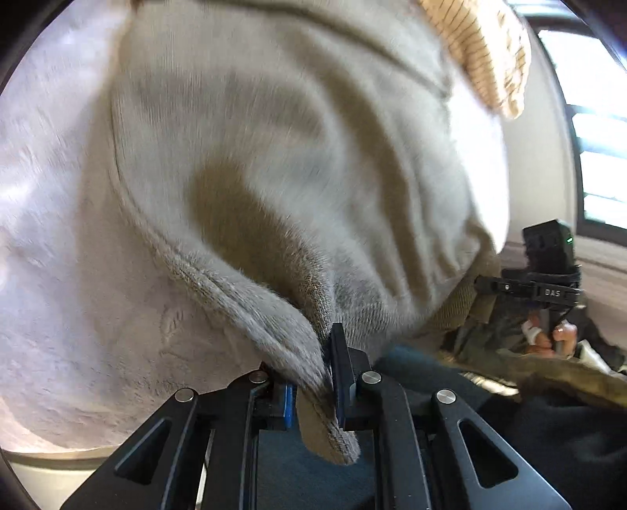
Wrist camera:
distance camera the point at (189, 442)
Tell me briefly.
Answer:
Somewhere near 4.7cm.
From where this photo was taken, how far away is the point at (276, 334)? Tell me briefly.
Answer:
The point at (276, 334) sits about 9.0cm away.
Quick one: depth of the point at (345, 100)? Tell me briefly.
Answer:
About 15.9cm.
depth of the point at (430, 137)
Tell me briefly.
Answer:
23.4cm or so.
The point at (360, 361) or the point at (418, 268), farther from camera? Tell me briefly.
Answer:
The point at (418, 268).
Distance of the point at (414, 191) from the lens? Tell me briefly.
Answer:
The point at (414, 191) sits about 21.2cm away.
